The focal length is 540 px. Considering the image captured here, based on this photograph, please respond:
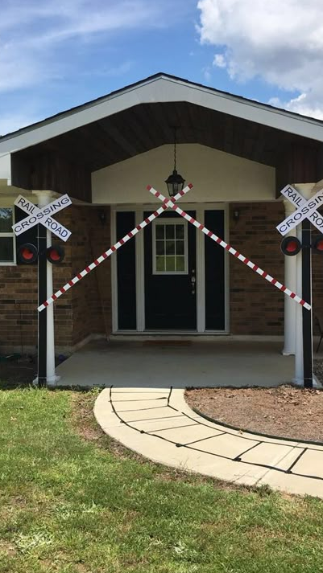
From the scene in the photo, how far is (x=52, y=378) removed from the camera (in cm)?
645

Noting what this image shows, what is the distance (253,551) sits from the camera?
9.33 ft

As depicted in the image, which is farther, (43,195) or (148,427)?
(43,195)

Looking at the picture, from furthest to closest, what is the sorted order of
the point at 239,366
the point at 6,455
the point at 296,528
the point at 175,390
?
the point at 239,366 > the point at 175,390 > the point at 6,455 > the point at 296,528

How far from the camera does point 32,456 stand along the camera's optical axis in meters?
4.16

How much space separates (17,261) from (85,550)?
20.1 feet

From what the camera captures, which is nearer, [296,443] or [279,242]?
[296,443]

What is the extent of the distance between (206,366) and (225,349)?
1.19m

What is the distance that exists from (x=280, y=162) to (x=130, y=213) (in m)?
3.29

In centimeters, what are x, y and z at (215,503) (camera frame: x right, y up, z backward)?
(33, -135, -337)

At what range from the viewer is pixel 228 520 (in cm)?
317

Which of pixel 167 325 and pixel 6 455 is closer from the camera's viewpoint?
pixel 6 455

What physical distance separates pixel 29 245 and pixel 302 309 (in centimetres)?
317

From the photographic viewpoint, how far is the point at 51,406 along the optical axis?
18.1 feet

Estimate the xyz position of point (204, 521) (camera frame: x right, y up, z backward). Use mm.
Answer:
(253, -1374, -3161)

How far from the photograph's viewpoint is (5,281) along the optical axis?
850 centimetres

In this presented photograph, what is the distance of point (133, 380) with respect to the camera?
21.4 feet

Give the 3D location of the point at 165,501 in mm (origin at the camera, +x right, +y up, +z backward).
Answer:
(25, -1346, -3397)

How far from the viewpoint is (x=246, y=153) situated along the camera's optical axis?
23.8ft

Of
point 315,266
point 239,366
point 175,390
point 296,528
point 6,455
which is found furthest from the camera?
point 315,266

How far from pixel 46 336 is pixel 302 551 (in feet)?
13.8

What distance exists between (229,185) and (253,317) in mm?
2566

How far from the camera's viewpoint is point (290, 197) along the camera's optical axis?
591 centimetres
